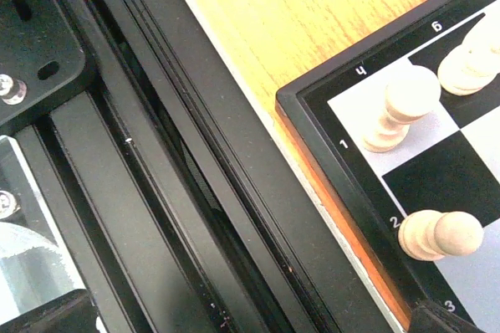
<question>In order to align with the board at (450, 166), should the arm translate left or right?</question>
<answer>It's right for the board at (450, 166).</answer>
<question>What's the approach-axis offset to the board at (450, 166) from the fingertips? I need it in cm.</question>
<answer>Approx. 3.4 centimeters.</answer>
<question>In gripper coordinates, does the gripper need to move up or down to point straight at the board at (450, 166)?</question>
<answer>The gripper should go up.</answer>
